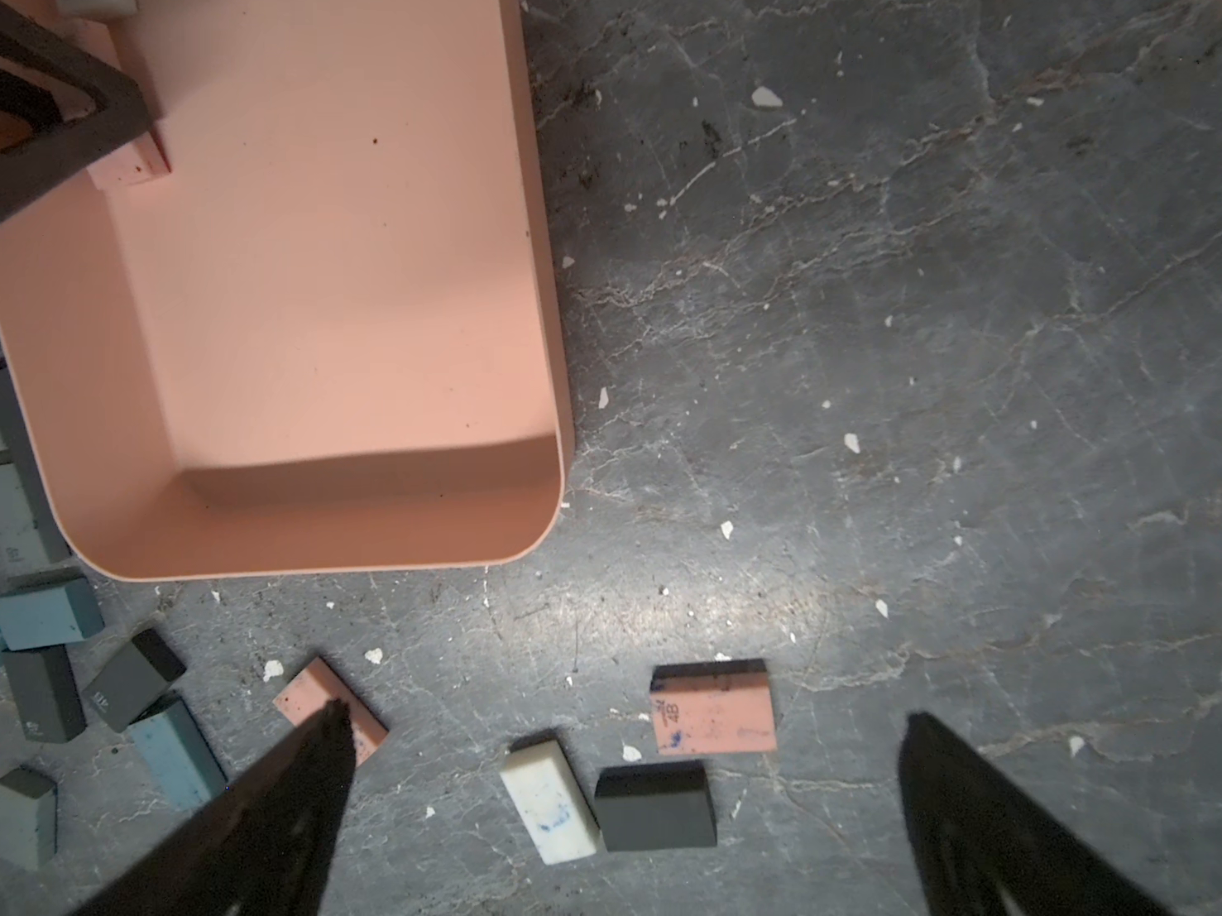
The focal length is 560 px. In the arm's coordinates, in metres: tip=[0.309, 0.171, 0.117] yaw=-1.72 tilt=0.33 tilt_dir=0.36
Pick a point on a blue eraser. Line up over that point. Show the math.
Blue eraser: at (45, 614)
Spot straight below the gripper: (688, 515)
Error right in the picture ≈ -0.284 m
Error up in the picture ≈ -0.057 m
Picture right, in the arm's axes = (cos(yaw), sin(yaw)) = (cos(-1.72), sin(-1.72)) = (-0.149, -0.989)
Picture up, in the arm's axes = (-sin(yaw), cos(yaw)) = (0.989, -0.149)
Move = error right * picture right + error up * picture up = -0.284 * (-0.149, -0.989) + (-0.057) * (0.989, -0.149) = (-0.014, 0.289) m
Goal = tip + move = (0.309, 0.171) + (-0.014, 0.289) = (0.295, 0.460) m
Distance to move = sqrt((-0.014)^2 + 0.289^2) = 0.289 m
Lined up to begin with (within 0.02 m)? 0.289 >= 0.02, so no
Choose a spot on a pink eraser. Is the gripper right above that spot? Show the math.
Pink eraser: at (707, 711)
Spot straight below the gripper: (688, 515)
Error right in the picture ≈ 0.009 m
Error up in the picture ≈ -0.066 m
Picture right, in the arm's axes = (cos(yaw), sin(yaw)) = (cos(-1.72), sin(-1.72)) = (-0.149, -0.989)
Picture up, in the arm's axes = (-sin(yaw), cos(yaw)) = (0.989, -0.149)
Move = error right * picture right + error up * picture up = 0.009 * (-0.149, -0.989) + (-0.066) * (0.989, -0.149) = (-0.067, 0.001) m
Goal = tip + move = (0.309, 0.171) + (-0.067, 0.001) = (0.242, 0.172) m
Distance to move = sqrt((-0.067)^2 + 0.001^2) = 0.067 m
Lined up (within 0.02 m)? 0.067 >= 0.02, so no
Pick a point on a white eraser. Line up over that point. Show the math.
White eraser: at (537, 776)
Spot straight below the gripper: (688, 515)
Error right in the picture ≈ -0.057 m
Error up in the picture ≈ -0.103 m
Picture right, in the arm's axes = (cos(yaw), sin(yaw)) = (cos(-1.72), sin(-1.72)) = (-0.149, -0.989)
Picture up, in the arm's axes = (-sin(yaw), cos(yaw)) = (0.989, -0.149)
Move = error right * picture right + error up * picture up = -0.057 * (-0.149, -0.989) + (-0.103) * (0.989, -0.149) = (-0.093, 0.072) m
Goal = tip + move = (0.309, 0.171) + (-0.093, 0.072) = (0.216, 0.243) m
Distance to move = sqrt((-0.093)^2 + 0.072^2) = 0.118 m
Lined up to begin with (within 0.02 m)? 0.118 >= 0.02, so no
